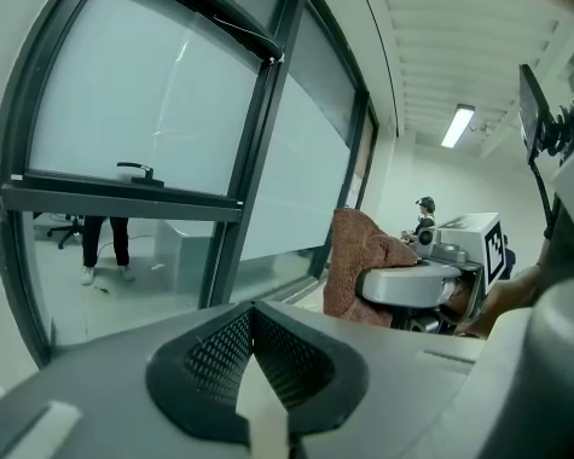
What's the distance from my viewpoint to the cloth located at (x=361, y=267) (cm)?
The cloth located at (x=361, y=267) sits about 15.2 centimeters away.
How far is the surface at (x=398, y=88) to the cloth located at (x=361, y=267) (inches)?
108.6 inches or so.
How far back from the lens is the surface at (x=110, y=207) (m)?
It's 0.401 meters away.
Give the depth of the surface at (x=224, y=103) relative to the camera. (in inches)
Close to 26.2 inches.
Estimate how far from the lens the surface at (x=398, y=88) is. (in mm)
Approximately 1795 millimeters.
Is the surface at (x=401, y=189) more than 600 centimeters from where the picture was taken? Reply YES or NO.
NO
